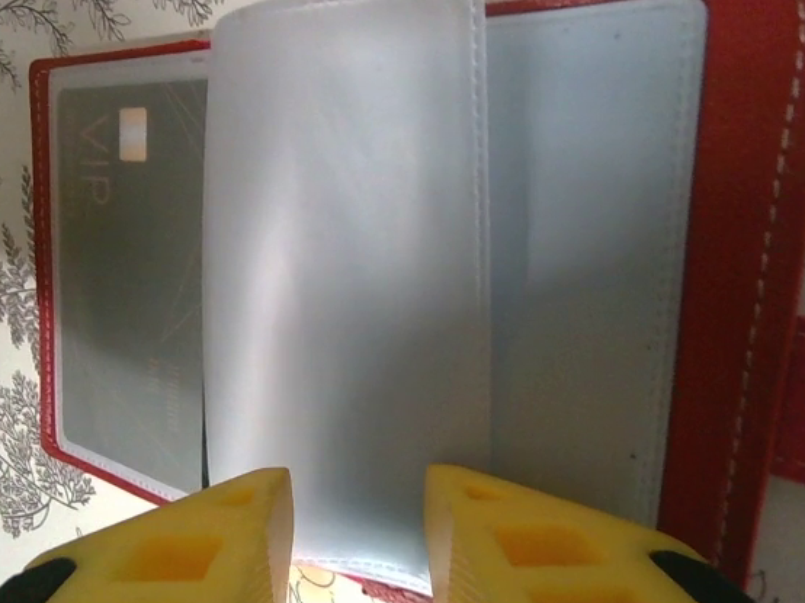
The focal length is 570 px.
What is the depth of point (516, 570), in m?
0.061
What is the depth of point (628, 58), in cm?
7.7
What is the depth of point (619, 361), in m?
0.079
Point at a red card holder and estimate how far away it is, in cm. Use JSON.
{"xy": [749, 209], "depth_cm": 7.1}
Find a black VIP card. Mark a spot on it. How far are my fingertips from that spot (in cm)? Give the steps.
Where the fingertips would meet: pixel (358, 491), depth ~ 9.3 cm
Black VIP card: pixel (130, 138), depth ~ 13.1 cm
Forward = object depth - fingertip depth = 13.1 - 9.3 = 3.8 cm
Right of the fingertips ~ -5.2 cm
Down from the fingertips ~ -6.7 cm
Distance = sqrt(forward**2 + right**2 + down**2) = sqrt(3.8**2 + (-5.2)**2 + (-6.7)**2) = 9.3 cm
